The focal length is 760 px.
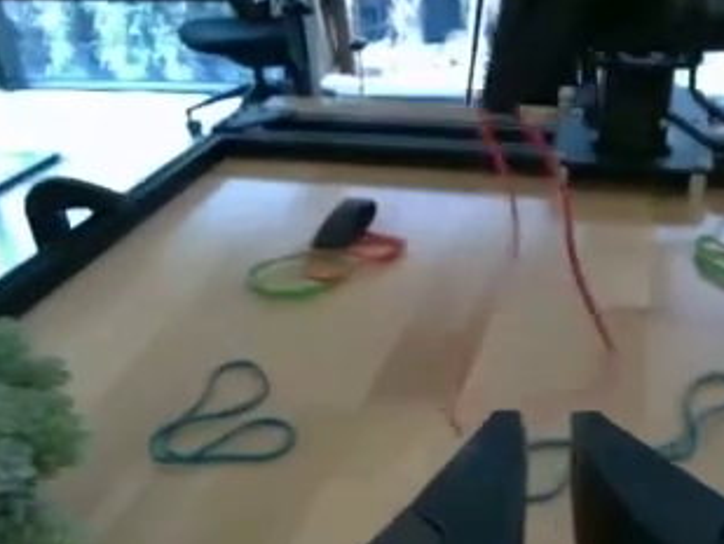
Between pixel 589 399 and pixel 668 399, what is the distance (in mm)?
41

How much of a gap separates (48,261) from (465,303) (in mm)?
283

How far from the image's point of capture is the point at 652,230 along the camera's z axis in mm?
531

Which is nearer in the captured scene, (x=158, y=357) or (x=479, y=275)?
(x=158, y=357)

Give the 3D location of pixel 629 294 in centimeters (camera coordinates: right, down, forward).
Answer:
(16.7, 1.4, 45.9)

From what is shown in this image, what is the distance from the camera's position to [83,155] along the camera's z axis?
3193 mm

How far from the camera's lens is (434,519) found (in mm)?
71

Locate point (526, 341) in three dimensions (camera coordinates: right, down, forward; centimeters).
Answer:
(9.5, 4.0, 42.7)

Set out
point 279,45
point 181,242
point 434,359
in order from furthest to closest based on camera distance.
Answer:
point 279,45 > point 181,242 > point 434,359

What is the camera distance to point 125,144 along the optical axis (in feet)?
10.801

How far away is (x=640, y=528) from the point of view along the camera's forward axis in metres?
0.068

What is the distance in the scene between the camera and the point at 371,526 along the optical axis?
0.321 metres

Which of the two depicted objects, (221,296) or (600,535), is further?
(221,296)

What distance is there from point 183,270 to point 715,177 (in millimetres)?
413

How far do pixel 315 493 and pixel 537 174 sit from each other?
38.0 cm

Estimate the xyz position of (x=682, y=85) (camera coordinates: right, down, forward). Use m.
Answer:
(0.287, -0.167, 0.658)

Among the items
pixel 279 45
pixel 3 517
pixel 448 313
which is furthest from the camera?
pixel 279 45

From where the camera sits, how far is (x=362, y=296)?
486 mm

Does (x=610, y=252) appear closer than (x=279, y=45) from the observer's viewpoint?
Yes

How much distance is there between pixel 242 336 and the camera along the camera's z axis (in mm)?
461

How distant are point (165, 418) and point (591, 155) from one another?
1.279ft

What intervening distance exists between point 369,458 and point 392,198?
0.296 meters

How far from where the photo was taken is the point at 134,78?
3.729 meters
